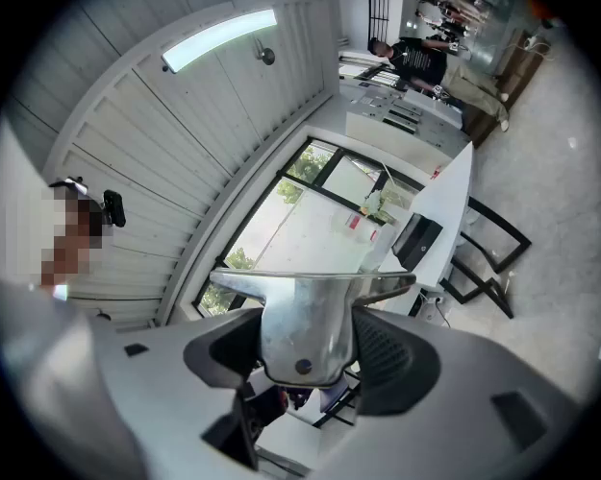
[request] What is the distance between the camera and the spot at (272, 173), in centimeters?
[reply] 221.3 centimeters
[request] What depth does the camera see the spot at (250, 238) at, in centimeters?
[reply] 217.4 centimeters
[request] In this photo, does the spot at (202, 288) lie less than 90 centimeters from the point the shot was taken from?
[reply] No
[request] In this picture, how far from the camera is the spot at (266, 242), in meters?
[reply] 2.111 meters
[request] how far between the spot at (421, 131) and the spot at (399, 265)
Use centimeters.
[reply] 188.0 centimeters
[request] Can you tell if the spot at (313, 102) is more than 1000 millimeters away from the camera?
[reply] Yes
